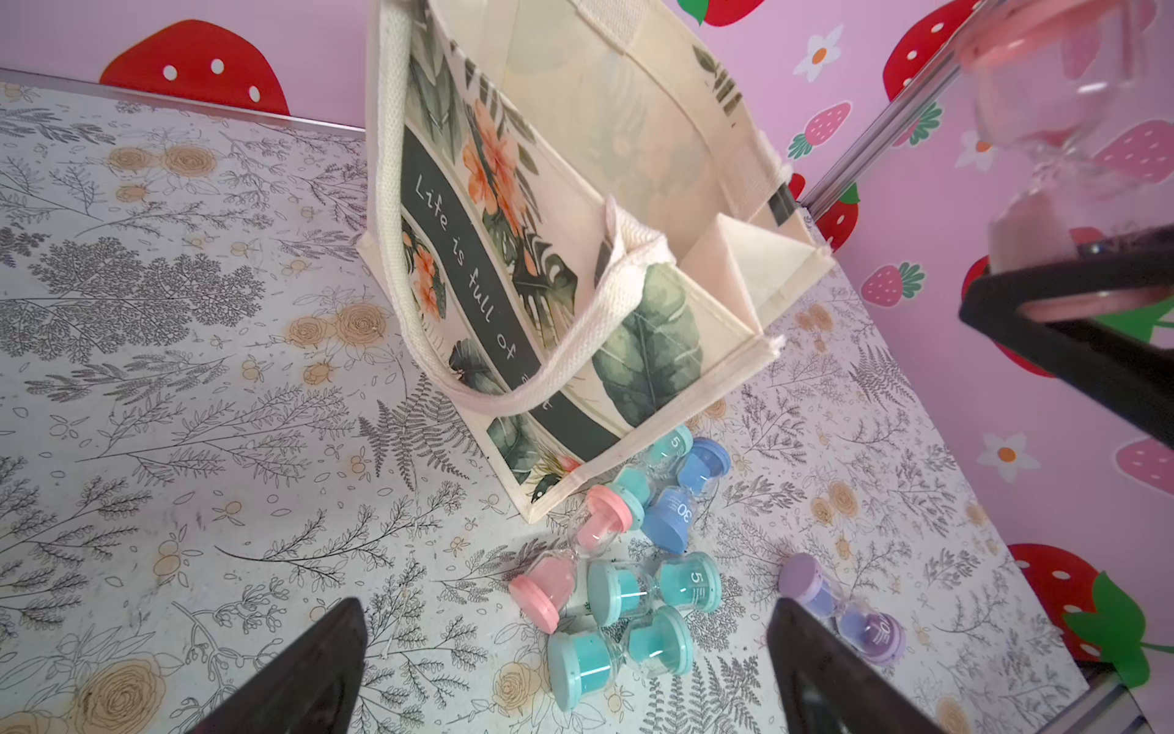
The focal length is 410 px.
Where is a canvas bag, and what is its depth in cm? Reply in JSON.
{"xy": [621, 271], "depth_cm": 14.9}
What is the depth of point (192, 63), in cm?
40.4
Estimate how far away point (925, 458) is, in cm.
52.9
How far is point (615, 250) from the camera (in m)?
0.150
